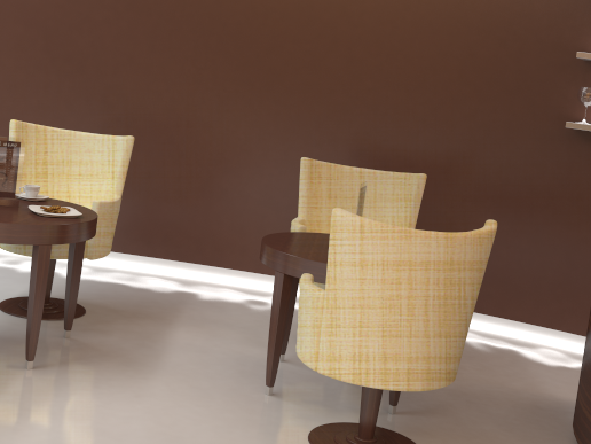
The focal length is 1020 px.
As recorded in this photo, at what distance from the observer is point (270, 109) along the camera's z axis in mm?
6800

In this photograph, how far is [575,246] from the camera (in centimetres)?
635

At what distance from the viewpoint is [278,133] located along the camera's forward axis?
6813 mm

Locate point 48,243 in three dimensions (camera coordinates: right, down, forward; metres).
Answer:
(-1.12, 0.10, 4.62)

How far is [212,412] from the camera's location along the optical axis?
447cm

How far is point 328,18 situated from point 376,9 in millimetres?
325

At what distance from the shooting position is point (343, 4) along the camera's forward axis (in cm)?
663

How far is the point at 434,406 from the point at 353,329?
48.1 inches

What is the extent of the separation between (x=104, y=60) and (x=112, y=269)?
142 centimetres

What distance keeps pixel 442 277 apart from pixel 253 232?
3.18 m

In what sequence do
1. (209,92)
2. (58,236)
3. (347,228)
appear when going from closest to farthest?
(347,228), (58,236), (209,92)

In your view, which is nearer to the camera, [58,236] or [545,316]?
[58,236]

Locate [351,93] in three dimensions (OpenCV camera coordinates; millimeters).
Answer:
(369, -852, 6698)

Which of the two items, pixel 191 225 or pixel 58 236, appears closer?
pixel 58 236

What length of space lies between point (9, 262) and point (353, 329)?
3568mm

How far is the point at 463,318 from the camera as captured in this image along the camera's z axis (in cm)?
402

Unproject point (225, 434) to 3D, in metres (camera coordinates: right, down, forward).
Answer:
(-0.29, 0.87, 4.24)

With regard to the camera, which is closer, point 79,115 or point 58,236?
point 58,236

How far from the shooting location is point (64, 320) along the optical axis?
17.3 feet

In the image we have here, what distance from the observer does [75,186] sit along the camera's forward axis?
5967 millimetres

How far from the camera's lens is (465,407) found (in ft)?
16.4

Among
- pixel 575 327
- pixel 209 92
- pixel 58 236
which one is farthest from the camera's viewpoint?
pixel 209 92

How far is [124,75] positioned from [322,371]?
348 cm
